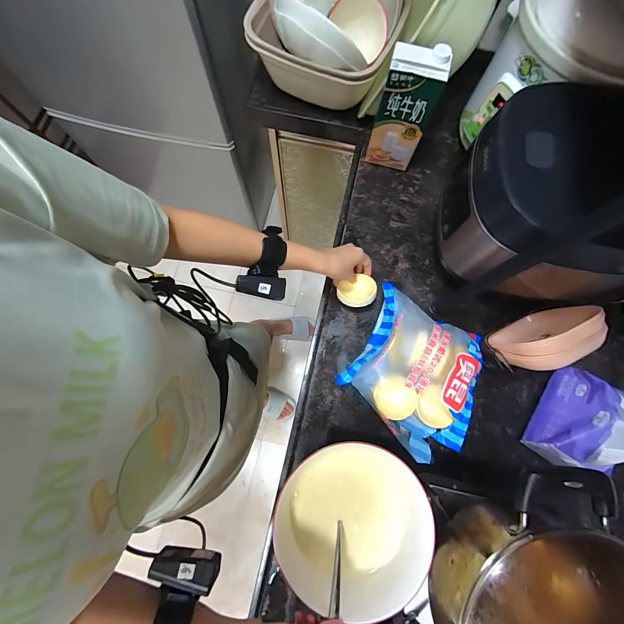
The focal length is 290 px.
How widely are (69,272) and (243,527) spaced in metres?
1.335

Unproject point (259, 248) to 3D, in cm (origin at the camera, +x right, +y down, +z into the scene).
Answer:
(-7.0, -8.5, 39.0)

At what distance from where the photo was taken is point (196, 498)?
1.333 feet

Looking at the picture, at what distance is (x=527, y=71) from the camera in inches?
17.54

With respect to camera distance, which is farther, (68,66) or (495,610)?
(68,66)

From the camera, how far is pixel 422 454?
0.484 metres

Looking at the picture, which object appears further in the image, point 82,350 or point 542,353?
point 542,353

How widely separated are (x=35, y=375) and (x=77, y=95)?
92.1cm

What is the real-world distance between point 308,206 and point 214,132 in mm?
339

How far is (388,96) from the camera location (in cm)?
47.9

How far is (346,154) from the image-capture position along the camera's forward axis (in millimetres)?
723

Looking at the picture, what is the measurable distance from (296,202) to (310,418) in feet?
2.362

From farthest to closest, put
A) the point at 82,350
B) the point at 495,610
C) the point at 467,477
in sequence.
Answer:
1. the point at 467,477
2. the point at 495,610
3. the point at 82,350

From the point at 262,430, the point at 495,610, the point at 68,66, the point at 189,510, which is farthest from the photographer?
the point at 262,430

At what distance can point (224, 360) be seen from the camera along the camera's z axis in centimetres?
42.4

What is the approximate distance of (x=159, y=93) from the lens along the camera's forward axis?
2.341 feet

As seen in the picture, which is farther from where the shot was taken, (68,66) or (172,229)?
(68,66)

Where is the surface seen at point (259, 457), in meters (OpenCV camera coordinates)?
(-0.215, 0.601, 1.209)

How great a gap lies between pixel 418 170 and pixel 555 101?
255 mm

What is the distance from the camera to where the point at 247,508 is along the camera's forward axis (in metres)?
1.213

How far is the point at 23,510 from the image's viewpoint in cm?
14.8

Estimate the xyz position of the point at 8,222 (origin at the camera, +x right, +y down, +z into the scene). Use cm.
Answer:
(-16.7, -4.9, 16.1)

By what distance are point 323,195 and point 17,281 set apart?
33.62 inches
